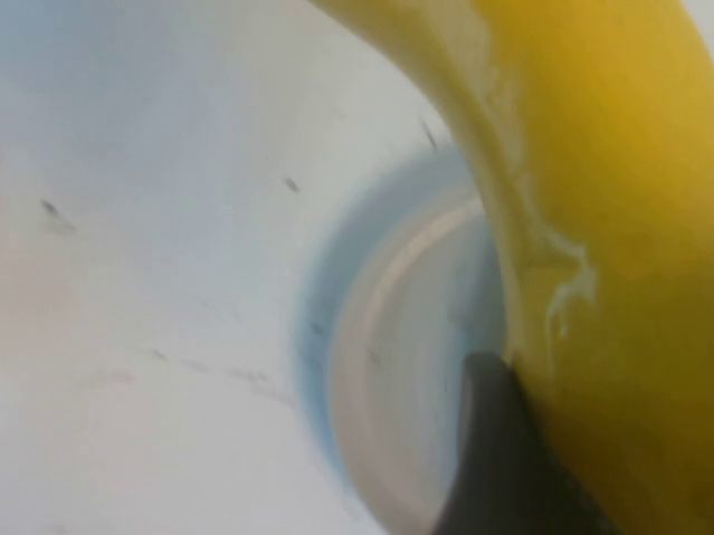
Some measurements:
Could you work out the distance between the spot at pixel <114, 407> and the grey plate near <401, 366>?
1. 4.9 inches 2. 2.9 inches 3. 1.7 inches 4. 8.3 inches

1. 4.9 inches

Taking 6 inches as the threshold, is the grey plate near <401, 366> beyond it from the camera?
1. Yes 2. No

1. Yes

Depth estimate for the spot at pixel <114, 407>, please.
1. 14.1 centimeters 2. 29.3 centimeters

2. 29.3 centimeters

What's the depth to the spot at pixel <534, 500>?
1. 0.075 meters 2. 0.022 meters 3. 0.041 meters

1. 0.075 meters

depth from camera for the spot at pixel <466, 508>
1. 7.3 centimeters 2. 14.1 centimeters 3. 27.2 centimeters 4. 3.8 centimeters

1. 7.3 centimeters

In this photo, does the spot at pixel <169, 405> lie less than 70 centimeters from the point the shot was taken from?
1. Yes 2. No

1. Yes

